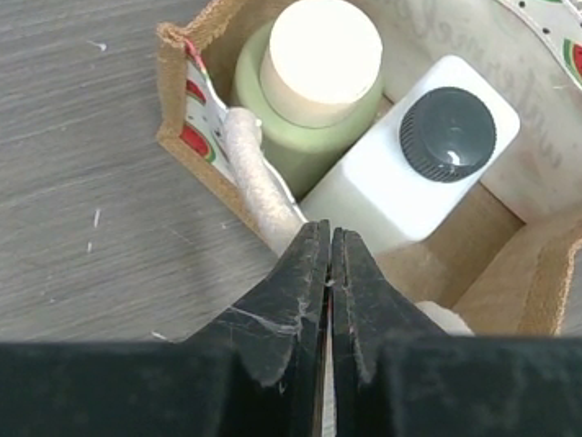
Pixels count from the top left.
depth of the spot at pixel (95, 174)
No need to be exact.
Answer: I'd say 39 centimetres.
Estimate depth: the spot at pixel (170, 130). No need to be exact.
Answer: 39 centimetres, roughly.
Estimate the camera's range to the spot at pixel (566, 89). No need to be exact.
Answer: 32 centimetres.
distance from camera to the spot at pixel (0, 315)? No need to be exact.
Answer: It's about 37 centimetres away.
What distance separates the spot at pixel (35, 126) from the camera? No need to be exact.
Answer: The spot at pixel (35, 126) sits about 39 centimetres away.
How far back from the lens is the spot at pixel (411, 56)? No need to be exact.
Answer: Maybe 38 centimetres.
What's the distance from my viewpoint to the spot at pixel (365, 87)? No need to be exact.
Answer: 26 centimetres or so.
